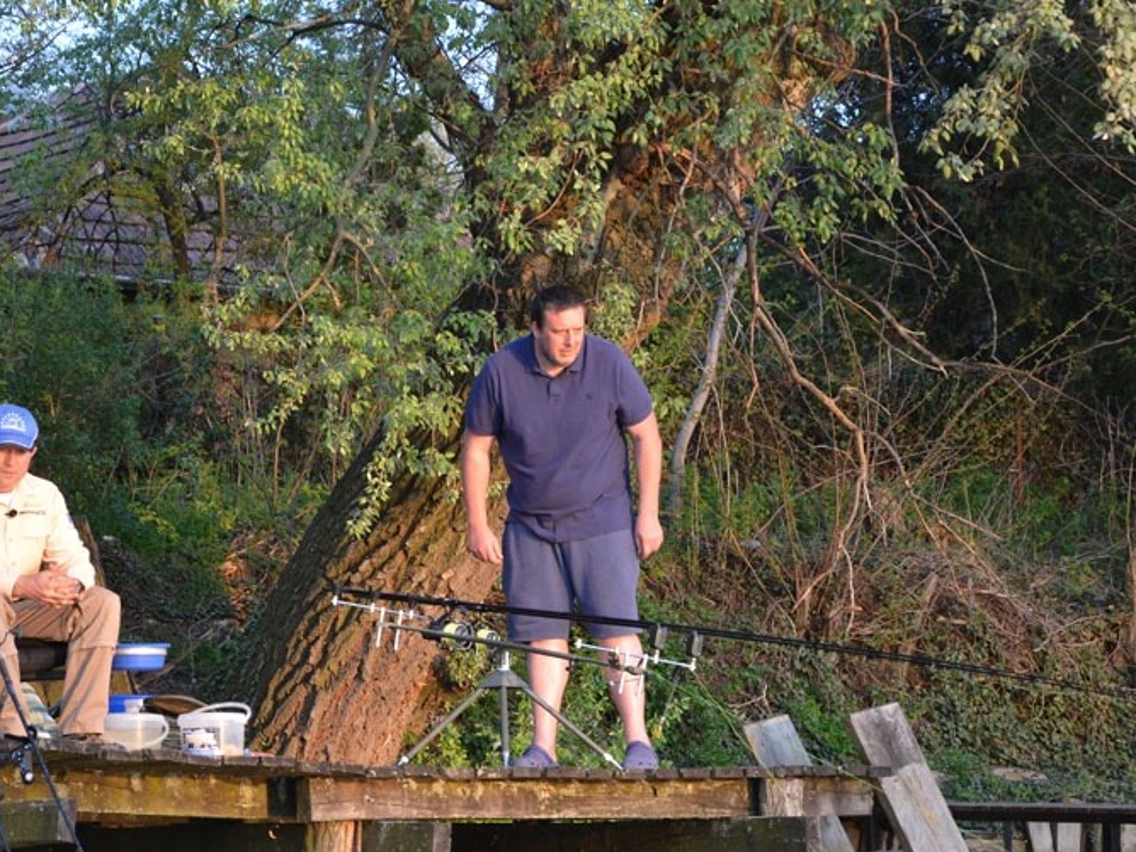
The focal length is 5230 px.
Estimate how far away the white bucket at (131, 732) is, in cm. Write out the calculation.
Endpoints: (103, 733), (169, 732)
Real size: about 21.9 cm
Apparent size = sqrt((169 - 103)^2 + (733 - 732)^2) = 66 px
Distance from the camera = focal length * real size / apparent size = 5230 * 21.9 / 66 = 1735.4 cm
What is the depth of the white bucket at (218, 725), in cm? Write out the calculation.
Endpoints: (177, 722), (249, 722)
Real size: about 24.3 cm
Apparent size = 249 - 177 = 72 px
Distance from the camera = focal length * real size / apparent size = 5230 * 24.3 / 72 = 1765.1 cm
